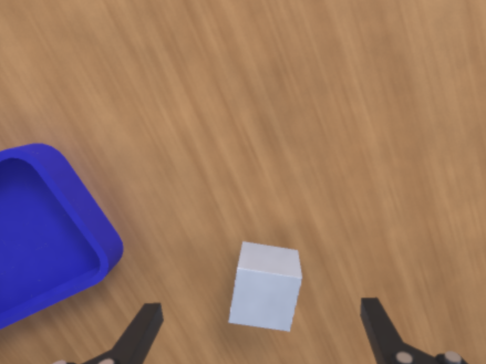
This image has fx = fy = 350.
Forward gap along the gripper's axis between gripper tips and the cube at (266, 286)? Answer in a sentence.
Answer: The approach-axis offset between the TCP and the cube at (266, 286) is 4.2 centimetres.
